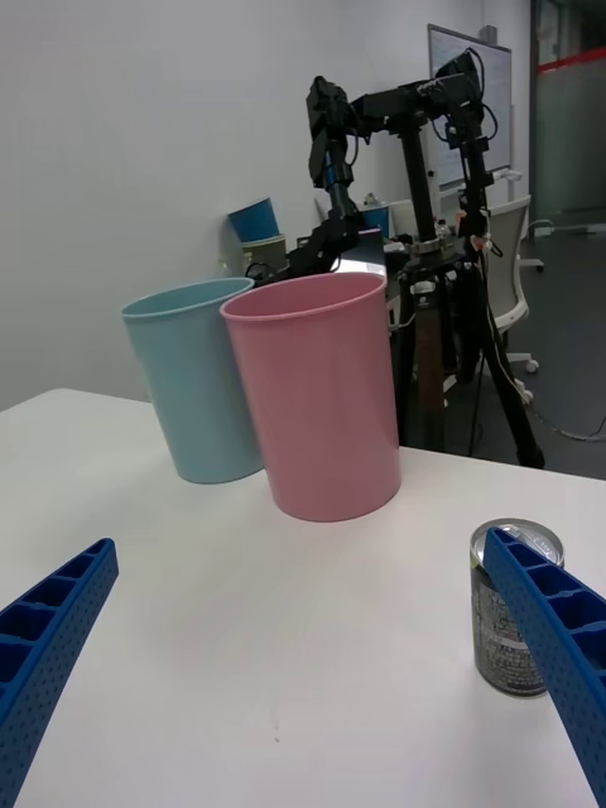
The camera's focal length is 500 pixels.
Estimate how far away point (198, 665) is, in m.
0.38
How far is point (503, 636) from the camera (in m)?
0.30
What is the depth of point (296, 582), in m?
0.44
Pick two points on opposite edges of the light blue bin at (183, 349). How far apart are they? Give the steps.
Real size: about 26.1 cm
Opposite edges: (187, 285), (197, 481)
Size in the image = sqrt((197 - 187)^2 + (481 - 285)^2) = 196 px
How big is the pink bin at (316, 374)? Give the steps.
Real size: about 26.3 cm
Opposite edges: (301, 279), (321, 520)
Size in the image = sqrt((321 - 301)^2 + (520 - 279)^2) = 242 px
